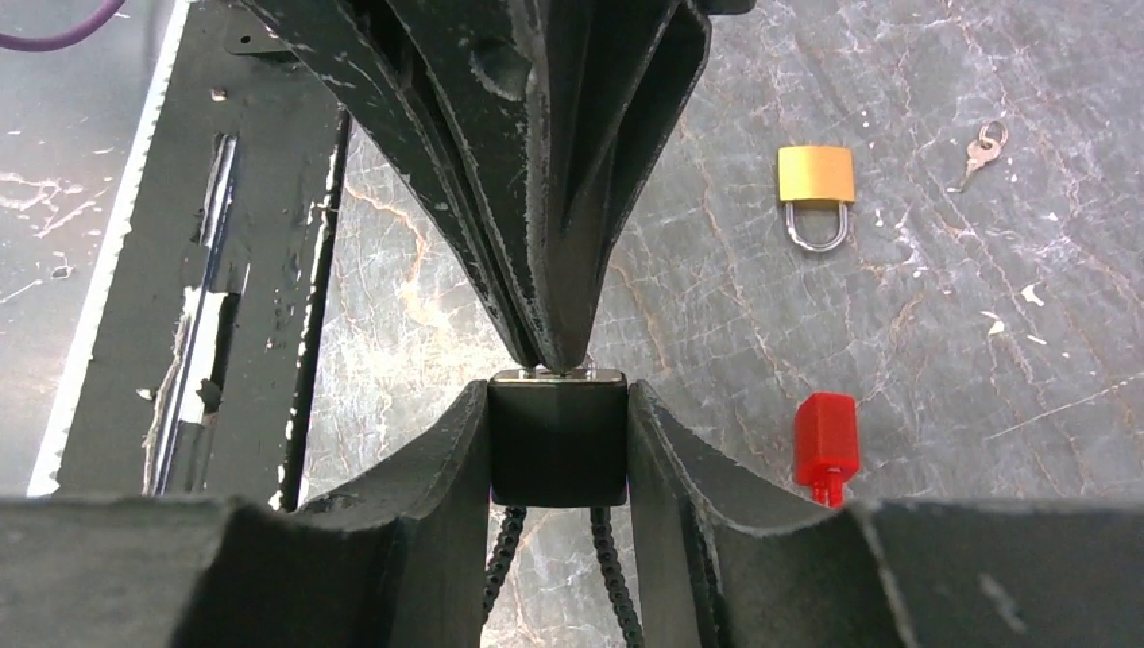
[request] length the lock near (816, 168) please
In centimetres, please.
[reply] 5.4 cm
